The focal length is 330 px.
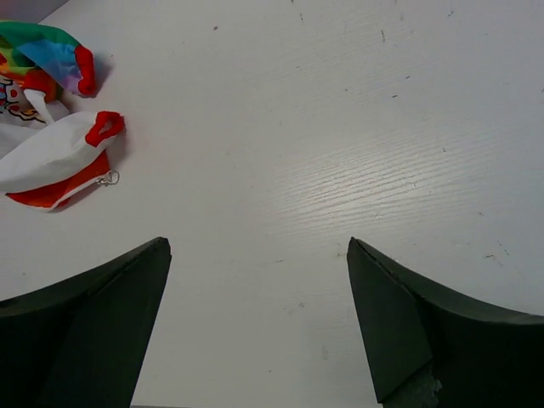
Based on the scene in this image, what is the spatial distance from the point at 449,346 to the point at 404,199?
26.9 centimetres

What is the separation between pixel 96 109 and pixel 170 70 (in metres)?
0.162

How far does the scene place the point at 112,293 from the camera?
9.7cm

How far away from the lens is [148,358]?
0.437 m

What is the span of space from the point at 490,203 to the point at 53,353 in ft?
1.051

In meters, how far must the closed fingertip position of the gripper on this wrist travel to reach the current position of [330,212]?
0.210

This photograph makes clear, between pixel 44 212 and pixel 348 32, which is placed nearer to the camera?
pixel 348 32

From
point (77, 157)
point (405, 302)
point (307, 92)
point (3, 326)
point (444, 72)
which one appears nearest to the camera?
point (3, 326)

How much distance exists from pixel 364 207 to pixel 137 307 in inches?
10.29

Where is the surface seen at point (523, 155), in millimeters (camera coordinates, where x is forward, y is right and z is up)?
(278, 212, 46)

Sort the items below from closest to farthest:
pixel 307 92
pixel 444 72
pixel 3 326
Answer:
pixel 3 326
pixel 444 72
pixel 307 92

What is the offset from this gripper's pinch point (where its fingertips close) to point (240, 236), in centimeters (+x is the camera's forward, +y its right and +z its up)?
(24.4, -3.2, -1.6)

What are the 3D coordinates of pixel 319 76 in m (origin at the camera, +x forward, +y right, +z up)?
(0.372, 0.053, 0.149)

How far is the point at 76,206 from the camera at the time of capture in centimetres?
54.2

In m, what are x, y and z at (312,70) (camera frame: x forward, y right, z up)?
(0.377, 0.046, 0.157)

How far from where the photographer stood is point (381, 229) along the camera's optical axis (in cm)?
32.3

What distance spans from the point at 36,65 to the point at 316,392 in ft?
2.090

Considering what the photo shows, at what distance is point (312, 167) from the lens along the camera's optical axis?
0.363m

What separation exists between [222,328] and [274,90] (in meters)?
0.289

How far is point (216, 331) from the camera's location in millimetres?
394

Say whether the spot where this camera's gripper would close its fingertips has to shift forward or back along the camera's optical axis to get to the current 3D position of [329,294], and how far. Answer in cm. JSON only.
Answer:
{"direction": "forward", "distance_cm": 18.9}

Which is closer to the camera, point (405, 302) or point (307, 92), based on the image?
point (405, 302)

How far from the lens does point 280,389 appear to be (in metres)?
0.351

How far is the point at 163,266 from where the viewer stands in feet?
0.470

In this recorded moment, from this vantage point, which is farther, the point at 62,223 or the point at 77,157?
the point at 62,223

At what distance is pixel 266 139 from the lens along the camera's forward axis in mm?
393

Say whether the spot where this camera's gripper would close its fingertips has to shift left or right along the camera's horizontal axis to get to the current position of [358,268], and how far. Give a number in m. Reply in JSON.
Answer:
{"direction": "right", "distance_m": 0.041}
